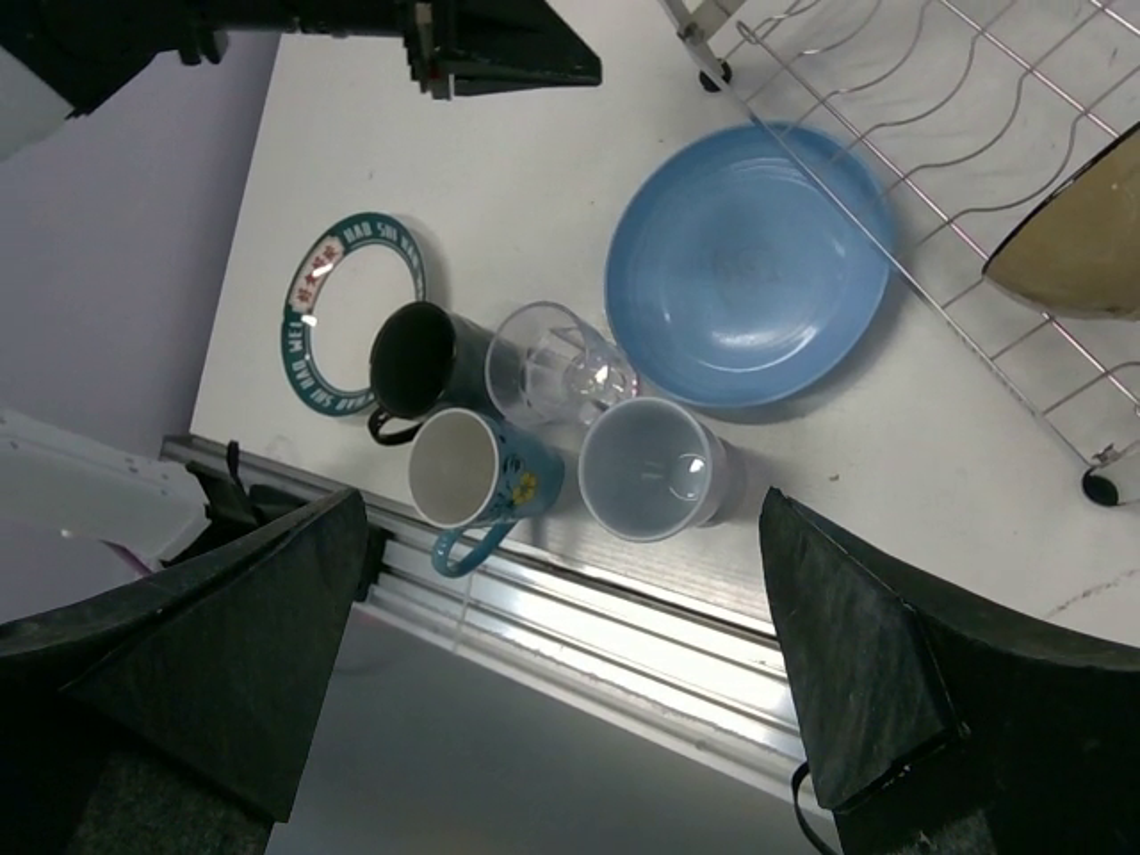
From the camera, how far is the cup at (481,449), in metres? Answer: 0.497 m
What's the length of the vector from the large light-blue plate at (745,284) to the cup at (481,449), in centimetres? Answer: 21.9 cm
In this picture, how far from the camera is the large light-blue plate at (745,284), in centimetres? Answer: 49.0 cm
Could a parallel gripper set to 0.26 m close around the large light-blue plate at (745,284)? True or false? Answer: true
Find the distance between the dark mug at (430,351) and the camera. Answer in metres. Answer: 0.567 m
